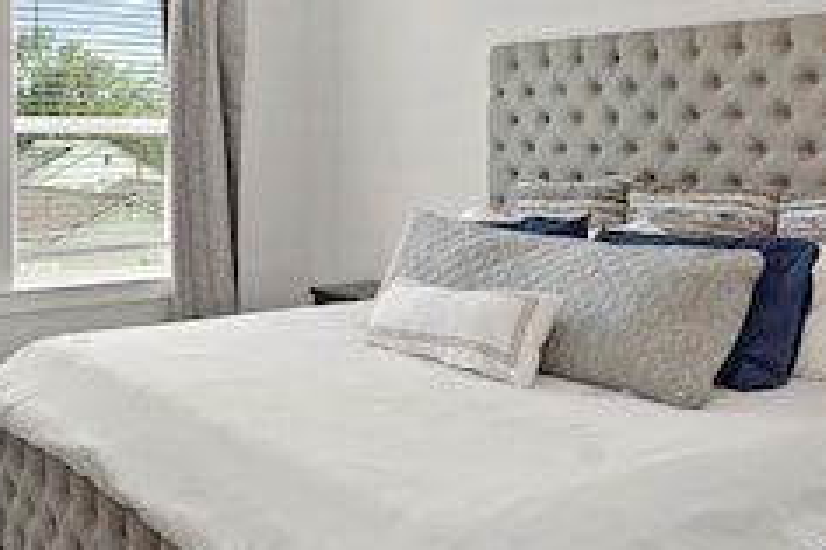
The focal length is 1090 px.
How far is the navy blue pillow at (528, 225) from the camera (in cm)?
352.0
